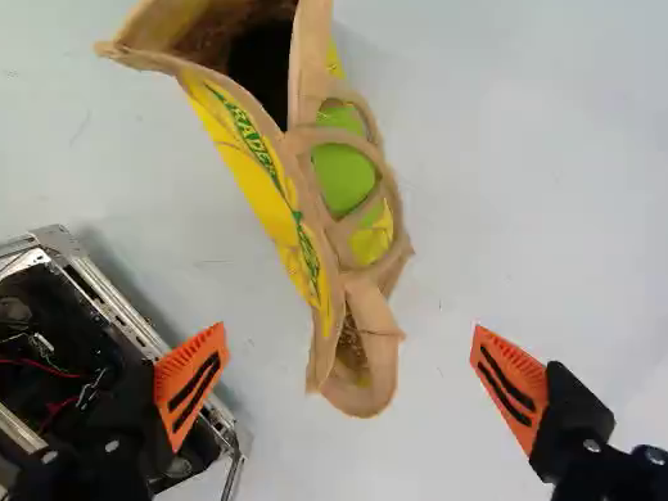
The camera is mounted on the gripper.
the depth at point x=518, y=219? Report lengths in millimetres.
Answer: 593
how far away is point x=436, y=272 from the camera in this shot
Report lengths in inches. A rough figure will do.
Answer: 24
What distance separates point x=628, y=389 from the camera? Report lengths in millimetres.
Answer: 717
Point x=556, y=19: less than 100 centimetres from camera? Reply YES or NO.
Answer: YES
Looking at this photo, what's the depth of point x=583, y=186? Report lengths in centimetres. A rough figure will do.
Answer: 58
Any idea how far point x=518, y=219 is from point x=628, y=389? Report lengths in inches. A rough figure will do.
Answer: 23
